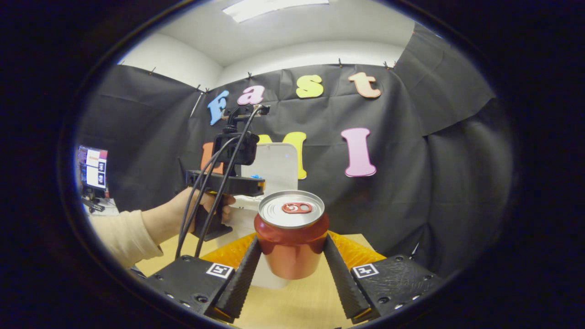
Verify: the surface at (347, 78) has smaller depth from the camera than the surface at (275, 211). (Y/N)
N
What's the z-distance of the pop can @ (291, 237) from the camera? Roughly is fine.
10 centimeters
In terms of depth, which comes first from the camera: the surface at (300, 231) or the surface at (237, 265)?
the surface at (237, 265)
For this image, is the surface at (386, 141) less than 200 centimeters away from the camera? (Y/N)
Y
Camera-to-surface at (407, 202) range? Roughly is fine.
61 centimeters
